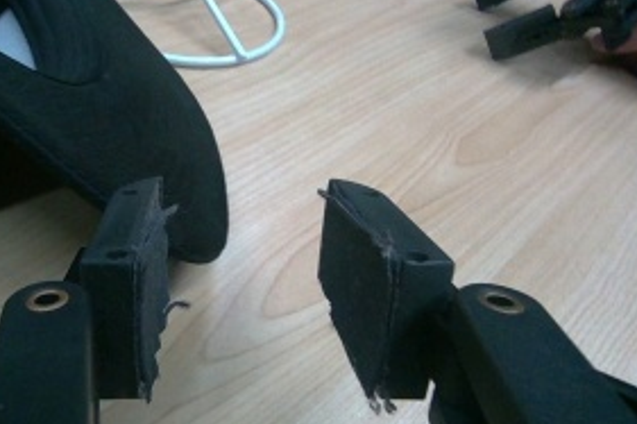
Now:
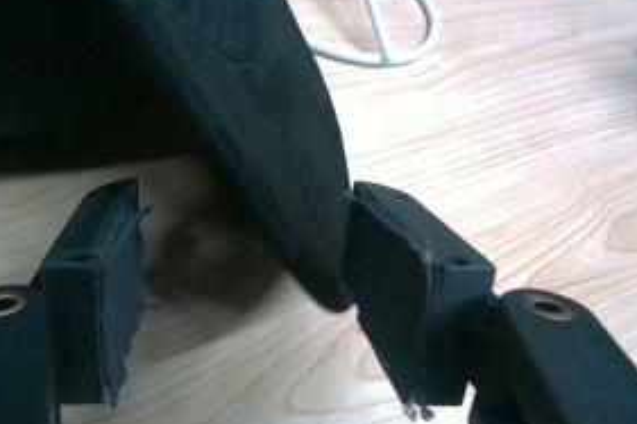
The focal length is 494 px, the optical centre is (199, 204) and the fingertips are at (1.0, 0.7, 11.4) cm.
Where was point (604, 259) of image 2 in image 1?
[455, 174]
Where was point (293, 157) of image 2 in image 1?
[159, 157]
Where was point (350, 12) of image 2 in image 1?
[204, 26]
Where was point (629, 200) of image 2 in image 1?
[468, 123]
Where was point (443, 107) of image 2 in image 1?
[299, 85]
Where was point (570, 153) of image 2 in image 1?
[414, 97]
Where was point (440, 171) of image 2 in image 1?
[306, 137]
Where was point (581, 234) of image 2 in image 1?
[433, 159]
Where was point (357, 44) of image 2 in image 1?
[215, 51]
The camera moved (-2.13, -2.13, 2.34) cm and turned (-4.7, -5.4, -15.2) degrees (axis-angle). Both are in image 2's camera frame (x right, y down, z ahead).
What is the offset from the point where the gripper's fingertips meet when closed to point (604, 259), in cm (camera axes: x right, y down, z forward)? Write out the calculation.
In image 1: (455, 174)
Lens distortion: small
Without the rotation = (455, 174) rotated by (4.7, 5.4, 15.2) degrees = (522, 210)
Parallax in x = 522 − 604 = -82 px
Pixels from centre = 522 − 199 = 323 px
Depth = (focal length × move right − pixels from centre × move ahead) / parallax = (494 × (-2.13) − 323 × 2.34) / (-82) = (-1052.22 − 755.82) / (-82) = -1808.04 / (-82) = 22.0 cm
Right of the camera ≈ 18.2 cm
Down from the camera ≈ 2.5 cm
From the fingertips = (right, down, depth) − fingertips = (18.2, 2.5, 22.0) − (1.0, 0.7, 11.4) = (17.2, 1.8, 10.6) cm
Is that point where the fingertips would close? no
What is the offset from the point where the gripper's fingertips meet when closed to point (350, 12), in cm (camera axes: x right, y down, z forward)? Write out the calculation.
In image 1: (204, 26)
Lens distortion: small
Without the rotation = (204, 26) rotated by (4.7, 5.4, 15.2) degrees = (305, -9)
Parallax in x = 305 − 350 = -45 px
Pixels from centre = 305 − 199 = 106 px
Depth = (focal length × move right − pixels from centre × move ahead) / parallax = (494 × (-2.13) − 106 × 2.34) / (-45) = (-1052.22 − 248.04) / (-45) = -1300.26 / (-45) = 28.9 cm
Right of the camera = (x − centre x) × depth / focal length = (350 − 199) × 28.9 / 494 = 8.8 cm
Down from the camera = (y − centre y) × depth / focal length = (12 − 204) × 28.9 / 494 = -11.2 cm
From the fingertips = (right, down, depth) − fingertips = (8.8, -11.2, 28.9) − (1.0, 0.7, 11.4) = (7.8, -11.9, 17.5) cm
Is that point where the fingertips would close? no
